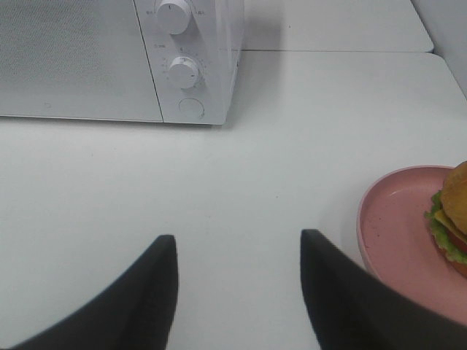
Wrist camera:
Input: Should the end effector go left or right so it's aligned with the burger at pixel x=454, y=216?
Output: Right
Input: How far forward is the burger at pixel x=454, y=216, measured from the fingertips along where the gripper points? No need to be exact.
Output: 20 cm
Input: How big is the gap between the gripper tips and the pink plate at pixel x=398, y=240? No need to be exact.
Output: 34 cm
